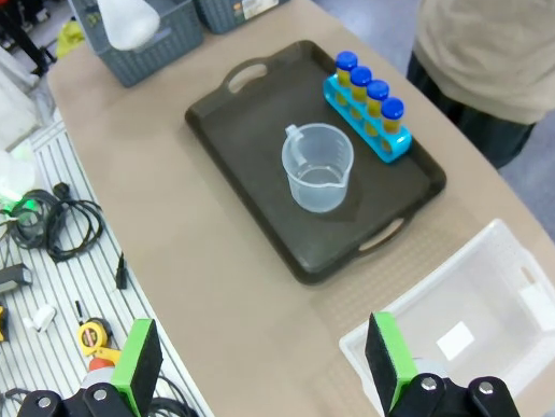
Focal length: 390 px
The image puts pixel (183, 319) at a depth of 57.5 cm.
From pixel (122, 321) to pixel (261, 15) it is 71.3 cm.
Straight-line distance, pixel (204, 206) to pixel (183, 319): 18.8 cm.
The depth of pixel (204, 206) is 64.0 cm.
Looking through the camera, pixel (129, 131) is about 71.8 cm away.
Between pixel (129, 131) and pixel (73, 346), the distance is 46.5 cm.
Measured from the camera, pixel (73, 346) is 71.3 cm away.
